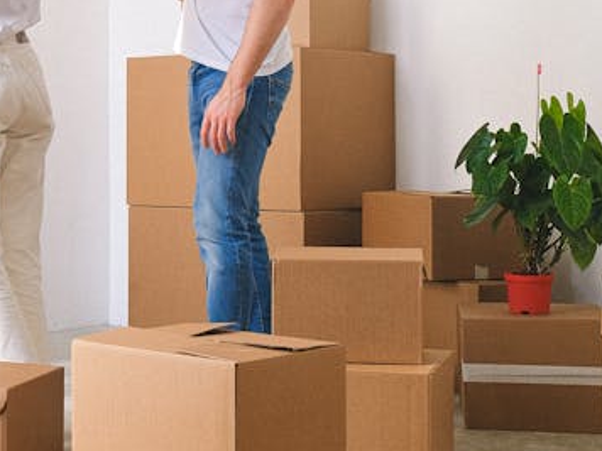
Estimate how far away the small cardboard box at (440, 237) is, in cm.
362.7
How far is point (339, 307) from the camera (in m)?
2.523
